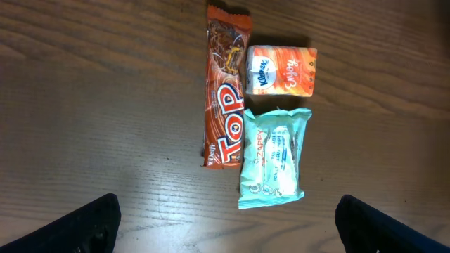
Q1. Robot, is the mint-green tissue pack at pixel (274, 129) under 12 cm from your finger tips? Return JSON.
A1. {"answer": false}

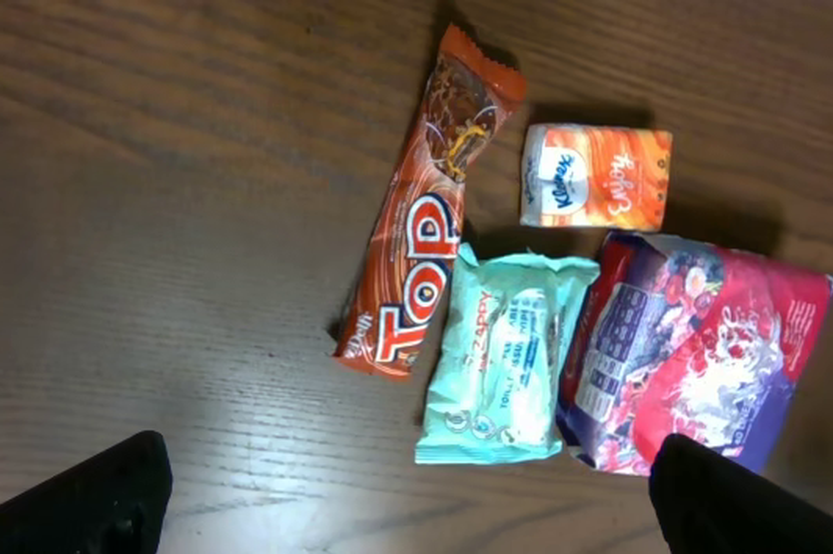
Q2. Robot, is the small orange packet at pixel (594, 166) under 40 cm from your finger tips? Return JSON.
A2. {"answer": true}

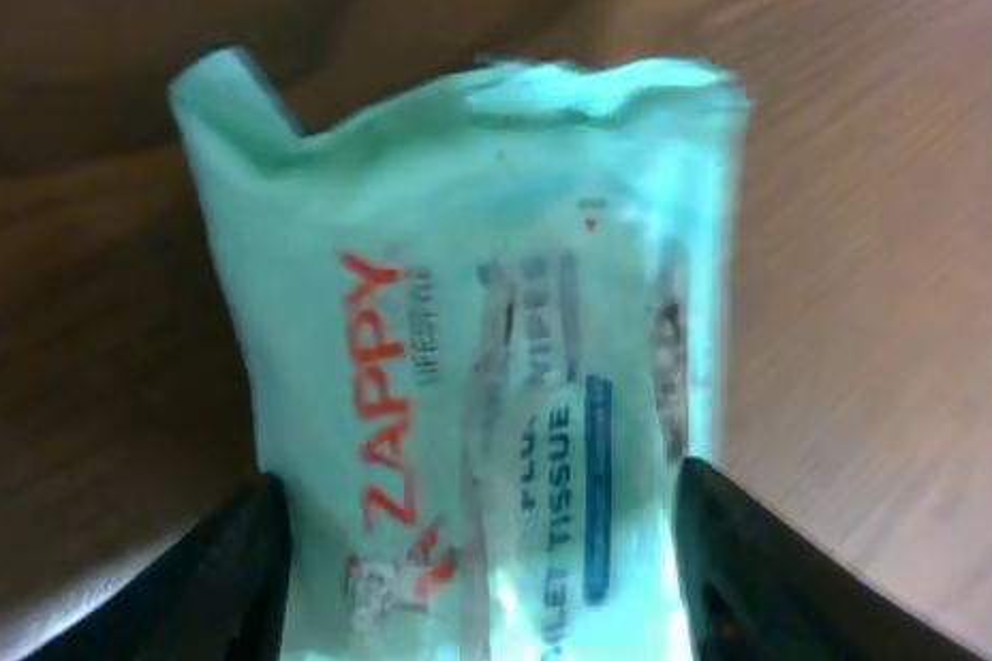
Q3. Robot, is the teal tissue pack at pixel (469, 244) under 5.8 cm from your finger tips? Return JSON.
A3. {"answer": true}

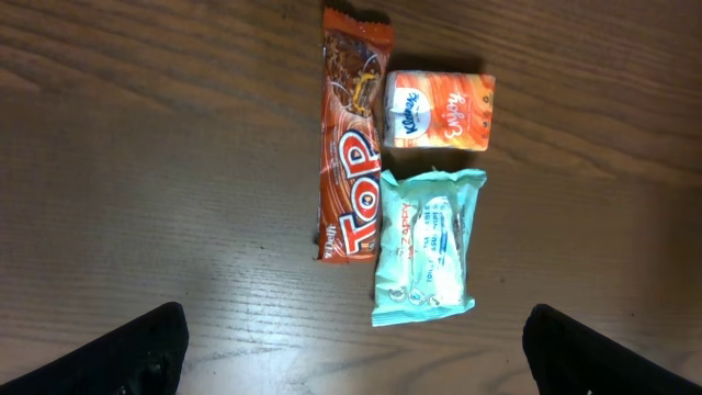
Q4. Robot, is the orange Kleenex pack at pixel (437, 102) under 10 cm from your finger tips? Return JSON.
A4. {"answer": false}

